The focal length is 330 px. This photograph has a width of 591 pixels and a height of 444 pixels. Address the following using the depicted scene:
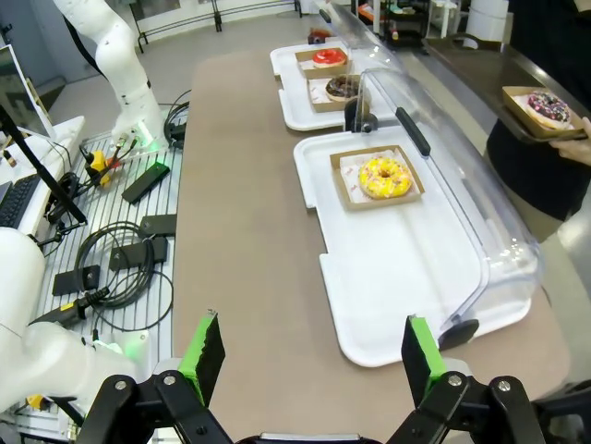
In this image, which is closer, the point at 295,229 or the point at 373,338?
the point at 373,338

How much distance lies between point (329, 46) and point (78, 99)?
3.41 m

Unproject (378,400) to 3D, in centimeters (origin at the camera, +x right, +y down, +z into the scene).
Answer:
(10.7, 22.2, 39.3)

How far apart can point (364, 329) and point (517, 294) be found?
23.8 centimetres

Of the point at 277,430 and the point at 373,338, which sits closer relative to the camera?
the point at 277,430

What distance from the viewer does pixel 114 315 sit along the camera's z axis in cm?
65.6

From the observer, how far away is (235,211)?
1.992 ft

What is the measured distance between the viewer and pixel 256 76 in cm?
91.0

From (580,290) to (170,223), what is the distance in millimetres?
1856

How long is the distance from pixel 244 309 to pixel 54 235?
0.72 meters

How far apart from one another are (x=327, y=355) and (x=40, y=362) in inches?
15.62

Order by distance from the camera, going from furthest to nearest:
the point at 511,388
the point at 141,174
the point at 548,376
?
1. the point at 141,174
2. the point at 548,376
3. the point at 511,388

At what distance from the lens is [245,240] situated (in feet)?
1.86

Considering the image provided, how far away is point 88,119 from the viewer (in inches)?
104.34

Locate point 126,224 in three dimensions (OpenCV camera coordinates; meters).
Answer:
(-0.440, -0.016, 0.795)

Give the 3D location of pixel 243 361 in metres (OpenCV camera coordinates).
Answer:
(-0.075, 0.184, 0.444)

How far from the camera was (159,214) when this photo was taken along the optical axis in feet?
2.69

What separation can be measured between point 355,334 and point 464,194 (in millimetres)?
235

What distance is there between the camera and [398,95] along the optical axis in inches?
18.33

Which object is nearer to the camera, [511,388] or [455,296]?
[511,388]

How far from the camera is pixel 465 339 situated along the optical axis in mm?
401

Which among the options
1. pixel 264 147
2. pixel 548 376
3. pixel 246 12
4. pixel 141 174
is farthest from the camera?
pixel 246 12

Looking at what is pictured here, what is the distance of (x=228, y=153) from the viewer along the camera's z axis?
2.322 ft
